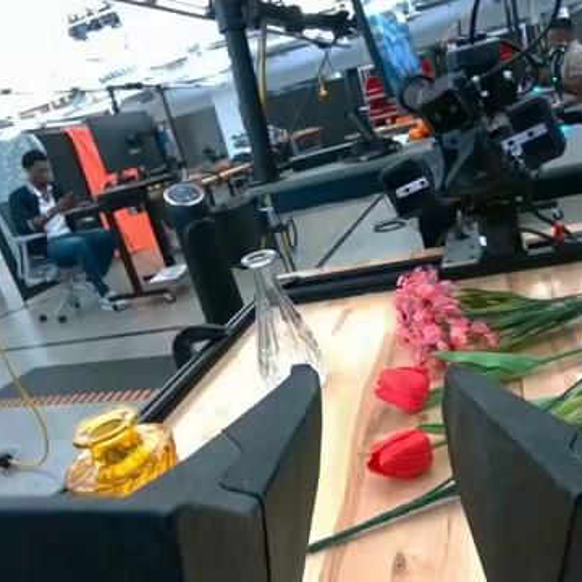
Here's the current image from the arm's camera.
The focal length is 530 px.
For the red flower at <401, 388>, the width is 2 inches.
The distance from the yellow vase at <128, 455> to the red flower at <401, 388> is 9 inches.
